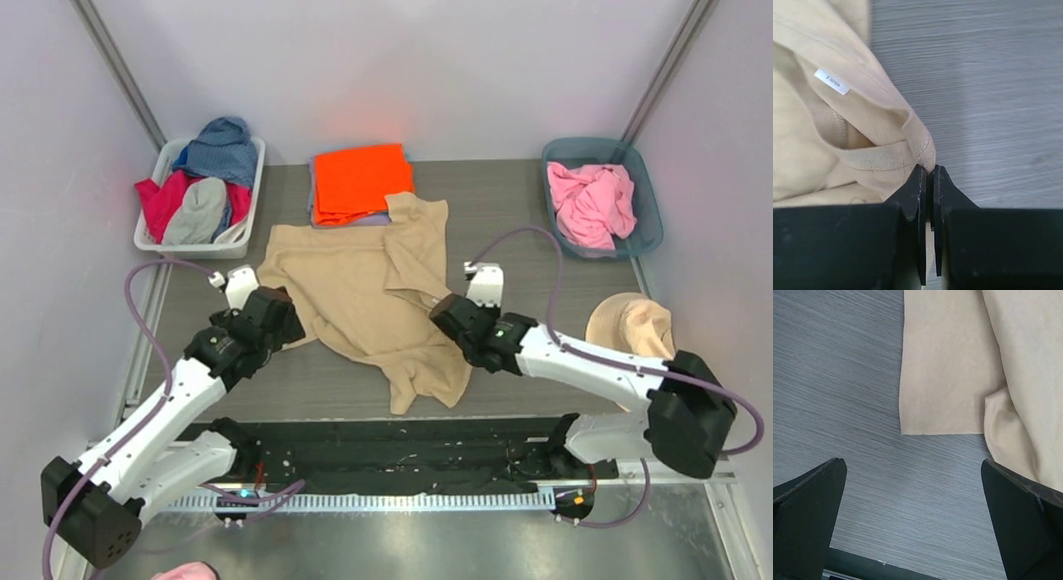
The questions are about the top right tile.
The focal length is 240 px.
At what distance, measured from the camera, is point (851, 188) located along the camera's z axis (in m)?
0.220

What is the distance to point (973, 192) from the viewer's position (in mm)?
232

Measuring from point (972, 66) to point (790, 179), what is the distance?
203 millimetres

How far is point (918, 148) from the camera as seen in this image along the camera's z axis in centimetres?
14.7

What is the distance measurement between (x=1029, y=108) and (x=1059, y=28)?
0.293 feet

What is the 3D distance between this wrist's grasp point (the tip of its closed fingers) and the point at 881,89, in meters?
0.075

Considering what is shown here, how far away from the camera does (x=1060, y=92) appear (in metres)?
0.232

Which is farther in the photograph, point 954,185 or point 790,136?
point 790,136

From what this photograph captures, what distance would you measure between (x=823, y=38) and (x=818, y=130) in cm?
7.7

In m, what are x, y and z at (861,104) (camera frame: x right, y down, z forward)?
(-0.046, -0.033, 0.197)

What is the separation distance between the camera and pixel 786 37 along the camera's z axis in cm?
19.8

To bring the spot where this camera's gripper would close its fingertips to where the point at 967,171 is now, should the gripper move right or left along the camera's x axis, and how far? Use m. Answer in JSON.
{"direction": "right", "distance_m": 0.040}

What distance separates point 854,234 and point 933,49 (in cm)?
22.7

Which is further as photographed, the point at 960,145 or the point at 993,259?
the point at 960,145

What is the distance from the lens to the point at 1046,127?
232mm

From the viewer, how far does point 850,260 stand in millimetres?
31

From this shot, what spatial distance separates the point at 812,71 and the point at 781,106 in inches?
2.01

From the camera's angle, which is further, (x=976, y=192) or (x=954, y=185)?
(x=976, y=192)

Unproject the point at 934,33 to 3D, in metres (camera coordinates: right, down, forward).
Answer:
(0.017, -0.110, 0.232)

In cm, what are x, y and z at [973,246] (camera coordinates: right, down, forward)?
(0.8, 1.4, 3.3)

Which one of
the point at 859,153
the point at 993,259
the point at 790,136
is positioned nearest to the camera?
the point at 993,259

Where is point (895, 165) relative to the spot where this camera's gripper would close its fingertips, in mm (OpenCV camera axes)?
(-26, -2, 33)

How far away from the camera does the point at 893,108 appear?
17.6 cm

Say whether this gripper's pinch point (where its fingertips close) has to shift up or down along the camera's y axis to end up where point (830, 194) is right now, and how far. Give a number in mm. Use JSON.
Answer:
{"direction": "down", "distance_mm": 27}

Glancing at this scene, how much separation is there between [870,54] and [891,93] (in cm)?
4.1

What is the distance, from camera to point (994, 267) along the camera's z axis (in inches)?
1.13

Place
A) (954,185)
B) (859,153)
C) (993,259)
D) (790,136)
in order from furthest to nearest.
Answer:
(790,136), (859,153), (954,185), (993,259)
